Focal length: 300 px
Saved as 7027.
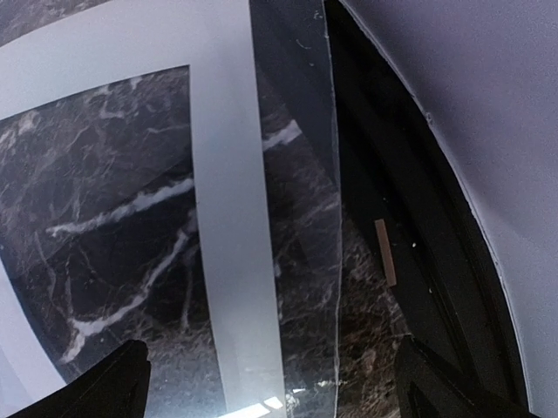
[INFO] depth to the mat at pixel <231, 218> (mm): 106
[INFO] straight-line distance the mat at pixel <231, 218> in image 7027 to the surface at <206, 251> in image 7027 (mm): 16
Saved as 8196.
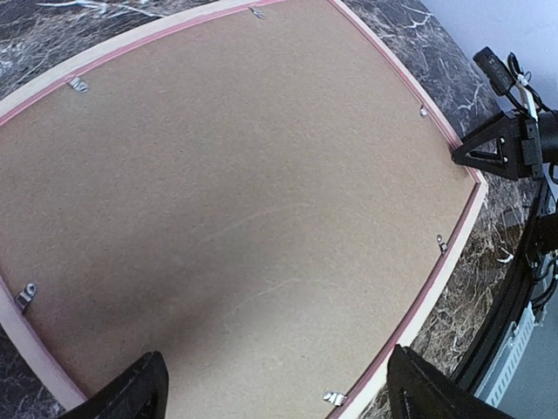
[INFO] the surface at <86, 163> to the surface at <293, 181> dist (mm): 141
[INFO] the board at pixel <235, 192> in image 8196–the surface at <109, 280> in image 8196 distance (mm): 96
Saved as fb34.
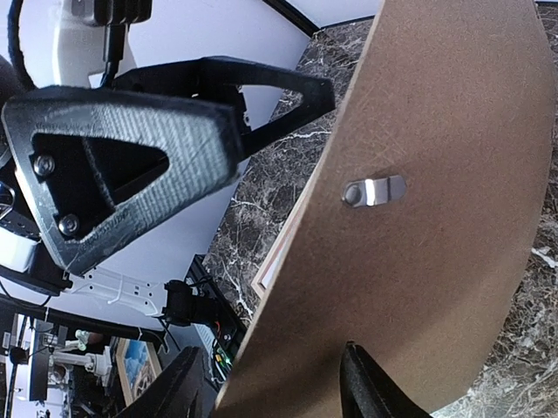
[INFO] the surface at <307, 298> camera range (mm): 90
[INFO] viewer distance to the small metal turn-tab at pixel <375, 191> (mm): 91
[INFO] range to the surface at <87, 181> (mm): 86
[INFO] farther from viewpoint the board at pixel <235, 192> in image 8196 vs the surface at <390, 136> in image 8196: surface at <390, 136> in image 8196
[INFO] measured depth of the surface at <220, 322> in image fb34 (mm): 598
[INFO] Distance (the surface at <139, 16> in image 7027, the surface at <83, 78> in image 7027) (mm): 38
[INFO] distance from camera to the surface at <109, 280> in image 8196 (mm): 151
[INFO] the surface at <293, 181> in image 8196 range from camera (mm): 211
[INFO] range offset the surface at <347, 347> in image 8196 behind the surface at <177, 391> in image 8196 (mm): 45
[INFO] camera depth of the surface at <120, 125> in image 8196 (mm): 177
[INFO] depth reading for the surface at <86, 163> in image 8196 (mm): 163
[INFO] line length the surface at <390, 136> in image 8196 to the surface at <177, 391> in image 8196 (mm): 268
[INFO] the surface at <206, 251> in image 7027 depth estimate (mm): 107
